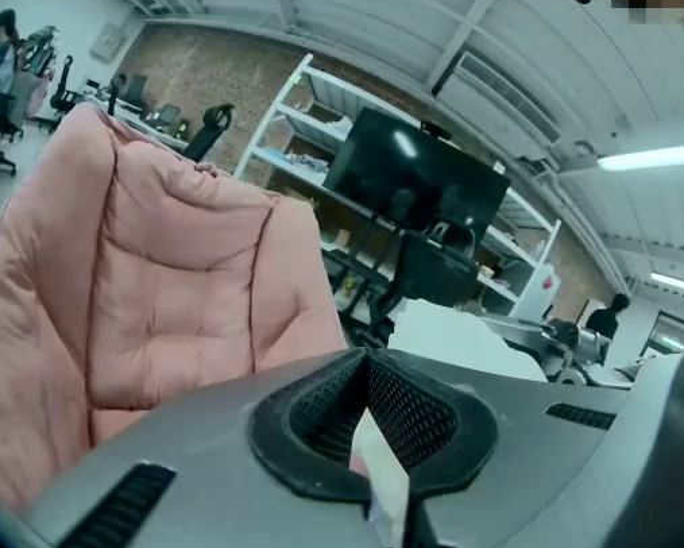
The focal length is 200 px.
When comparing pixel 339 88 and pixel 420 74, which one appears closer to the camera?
pixel 339 88

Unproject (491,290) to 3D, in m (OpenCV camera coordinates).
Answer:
(1.926, 0.263, 2.260)

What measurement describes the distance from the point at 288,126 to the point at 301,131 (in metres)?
0.262

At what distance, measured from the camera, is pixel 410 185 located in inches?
51.87

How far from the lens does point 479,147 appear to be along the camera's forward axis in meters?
1.912

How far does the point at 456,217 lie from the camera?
1270 mm

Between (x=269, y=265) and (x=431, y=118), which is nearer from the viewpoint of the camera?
(x=269, y=265)

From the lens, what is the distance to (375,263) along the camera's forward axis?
1614 mm

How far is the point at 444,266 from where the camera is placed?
1027 millimetres

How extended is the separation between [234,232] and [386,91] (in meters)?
2.599

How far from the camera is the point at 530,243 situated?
202.6cm

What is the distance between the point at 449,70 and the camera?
129.7 centimetres

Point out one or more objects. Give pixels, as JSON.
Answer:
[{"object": "seat", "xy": [155, 285]}]

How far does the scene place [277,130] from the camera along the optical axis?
1.999m

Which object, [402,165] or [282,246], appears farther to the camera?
[402,165]

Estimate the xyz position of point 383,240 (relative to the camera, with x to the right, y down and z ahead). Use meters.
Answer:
(0.461, -0.363, 2.193)

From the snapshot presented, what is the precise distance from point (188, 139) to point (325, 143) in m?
1.927

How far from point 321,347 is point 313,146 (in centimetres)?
226.1
